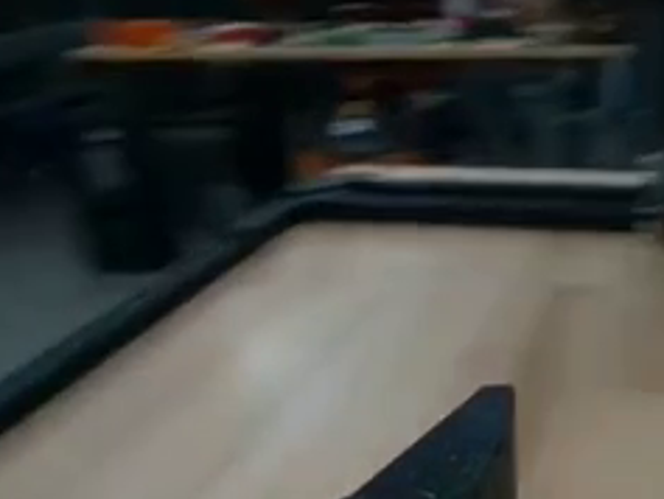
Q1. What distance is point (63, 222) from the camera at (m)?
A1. 4.077 meters.

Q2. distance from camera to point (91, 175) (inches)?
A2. 135.8 inches.

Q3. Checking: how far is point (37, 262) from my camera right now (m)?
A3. 3.647 meters.

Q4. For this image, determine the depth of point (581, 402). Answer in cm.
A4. 46.7 centimeters.

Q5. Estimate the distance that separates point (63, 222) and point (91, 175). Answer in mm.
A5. 694 millimeters.

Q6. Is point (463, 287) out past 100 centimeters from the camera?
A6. Nope.

